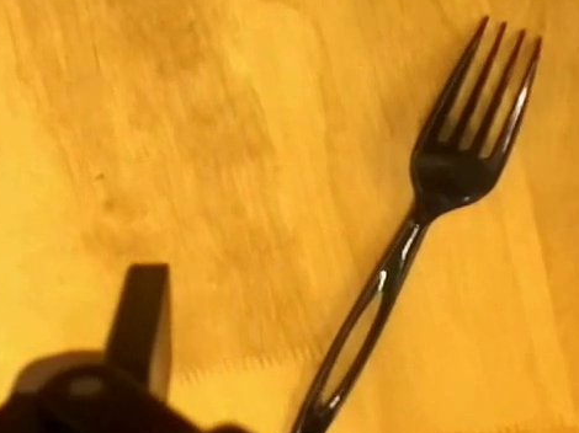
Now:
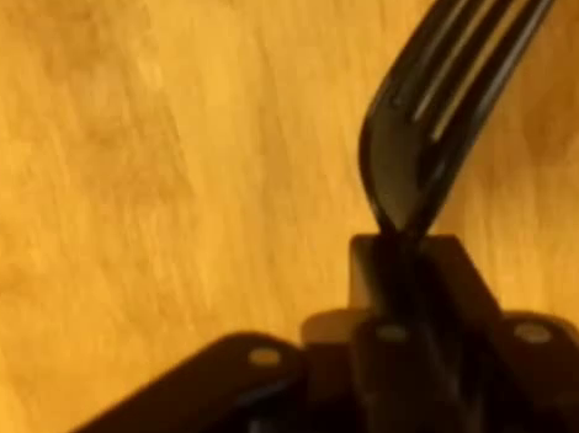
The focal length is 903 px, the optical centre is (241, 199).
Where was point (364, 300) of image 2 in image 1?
on the gripper
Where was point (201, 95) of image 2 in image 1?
[276, 74]
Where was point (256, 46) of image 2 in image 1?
[315, 33]
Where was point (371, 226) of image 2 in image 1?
[403, 150]
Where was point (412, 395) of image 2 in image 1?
on the gripper
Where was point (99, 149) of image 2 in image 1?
[200, 126]
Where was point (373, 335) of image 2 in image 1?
on the gripper
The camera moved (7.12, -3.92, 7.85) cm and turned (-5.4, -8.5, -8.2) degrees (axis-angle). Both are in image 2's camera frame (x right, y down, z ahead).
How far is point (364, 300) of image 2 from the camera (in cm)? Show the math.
In image 1: it moves with the camera, so can't triangulate
Depth by eye: about 15.0 cm
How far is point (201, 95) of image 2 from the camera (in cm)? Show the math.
In image 1: (276, 74)
Lens distortion: small
With the camera's turn undone = (276, 74) rotated by (5.4, 8.5, 8.2) degrees = (438, -1)
Parallax in x = 438 - 201 = 237 px
Pixels from centre = 438 - 241 = 197 px
Depth = (focal length * move right - pixels from centre * move ahead) / parallax = (903 * 7.12 - 197 * 7.85) / 237 = (6429.36 - 1546.45) / 237 = 4882.91 / 237 = 20.6 cm
